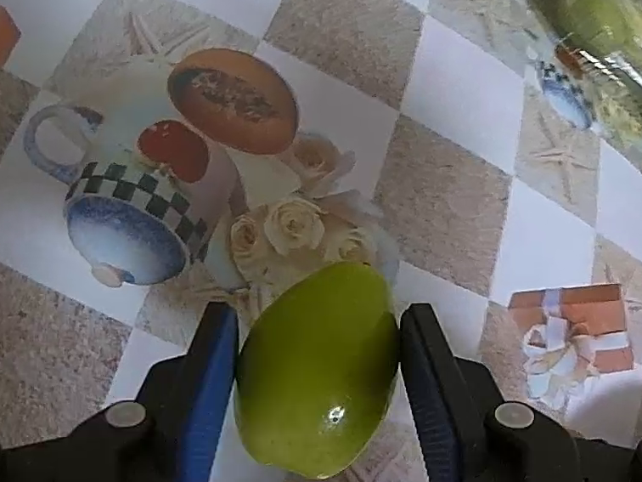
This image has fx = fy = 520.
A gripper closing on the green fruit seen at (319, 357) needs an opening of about 3.4cm.
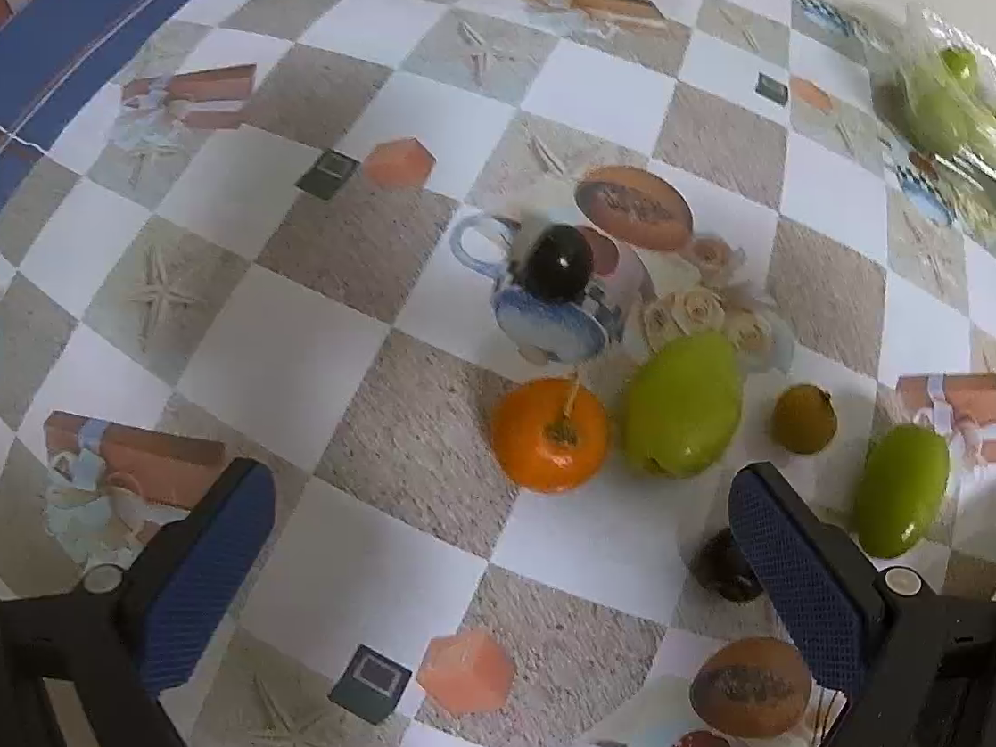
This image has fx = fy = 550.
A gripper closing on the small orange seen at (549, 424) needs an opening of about 3.5cm.
